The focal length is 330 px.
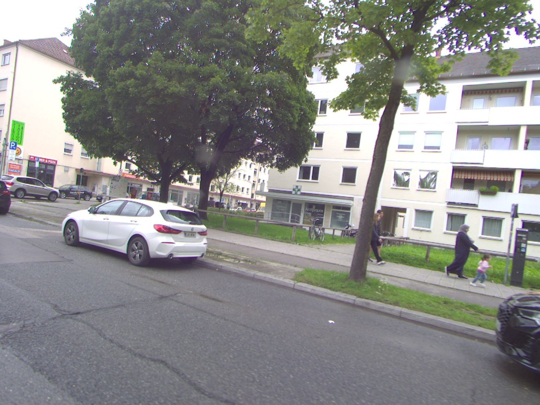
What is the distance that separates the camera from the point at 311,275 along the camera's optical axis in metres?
8.04

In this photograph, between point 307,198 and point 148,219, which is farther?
point 307,198

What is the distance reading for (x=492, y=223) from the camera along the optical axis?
24.1 metres

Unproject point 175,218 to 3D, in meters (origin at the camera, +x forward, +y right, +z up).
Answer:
(7.53, -2.17, -0.36)

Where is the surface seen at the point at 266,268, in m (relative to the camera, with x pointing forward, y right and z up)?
(8.54, -0.10, -1.65)

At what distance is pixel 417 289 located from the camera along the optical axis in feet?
26.8

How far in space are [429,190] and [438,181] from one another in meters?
0.86

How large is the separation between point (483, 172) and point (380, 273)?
20057 millimetres

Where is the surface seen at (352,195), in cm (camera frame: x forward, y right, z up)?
(2867, 703, 58)

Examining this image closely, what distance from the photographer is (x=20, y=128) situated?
35.2 meters

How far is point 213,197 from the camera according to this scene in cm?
6397

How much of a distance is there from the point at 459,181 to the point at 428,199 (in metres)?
2.83

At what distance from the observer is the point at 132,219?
7.56 metres

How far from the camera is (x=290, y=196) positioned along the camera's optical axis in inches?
1199

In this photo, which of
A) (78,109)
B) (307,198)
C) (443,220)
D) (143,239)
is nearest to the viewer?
(143,239)

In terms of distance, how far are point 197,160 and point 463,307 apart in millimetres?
14293

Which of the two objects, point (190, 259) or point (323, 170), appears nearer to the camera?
point (190, 259)

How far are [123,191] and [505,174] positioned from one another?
2708 centimetres

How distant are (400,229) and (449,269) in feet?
106

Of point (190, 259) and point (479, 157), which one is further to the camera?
point (479, 157)

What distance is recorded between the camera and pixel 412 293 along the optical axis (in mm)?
7536

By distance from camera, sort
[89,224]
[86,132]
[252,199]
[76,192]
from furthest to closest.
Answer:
[252,199] > [76,192] > [86,132] > [89,224]

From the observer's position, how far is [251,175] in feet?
247
